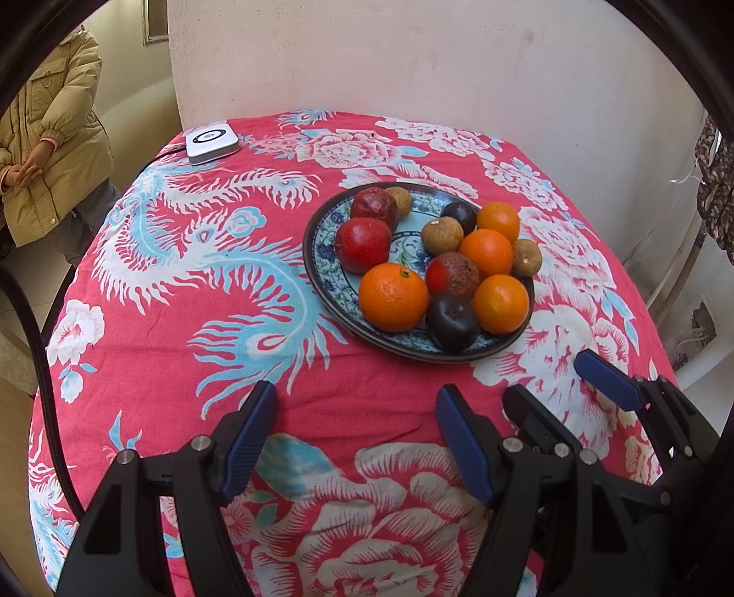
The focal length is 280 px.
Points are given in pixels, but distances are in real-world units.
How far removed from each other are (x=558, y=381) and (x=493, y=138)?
1.398ft

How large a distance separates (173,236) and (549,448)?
0.26 m

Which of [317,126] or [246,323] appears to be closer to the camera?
[246,323]

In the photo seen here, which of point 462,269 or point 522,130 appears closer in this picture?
point 462,269

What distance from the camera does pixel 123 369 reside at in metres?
0.12

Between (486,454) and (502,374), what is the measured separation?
80 mm

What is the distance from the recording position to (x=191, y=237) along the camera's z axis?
0.17 m

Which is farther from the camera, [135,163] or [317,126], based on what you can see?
[135,163]

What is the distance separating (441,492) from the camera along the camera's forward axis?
0.10 meters

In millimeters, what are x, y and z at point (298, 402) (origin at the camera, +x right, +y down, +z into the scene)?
(-25, 40, 121)

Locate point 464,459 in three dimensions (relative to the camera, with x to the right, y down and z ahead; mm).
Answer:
(38, 50, 82)

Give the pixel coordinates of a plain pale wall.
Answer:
(413, 69)

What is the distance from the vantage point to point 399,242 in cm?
18.0

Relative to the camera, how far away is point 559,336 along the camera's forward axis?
15.3 cm

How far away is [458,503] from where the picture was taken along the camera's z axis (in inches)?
3.88

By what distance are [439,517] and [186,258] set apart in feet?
0.68

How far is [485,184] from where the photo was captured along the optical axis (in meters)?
0.26

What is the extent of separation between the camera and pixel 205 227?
181 mm
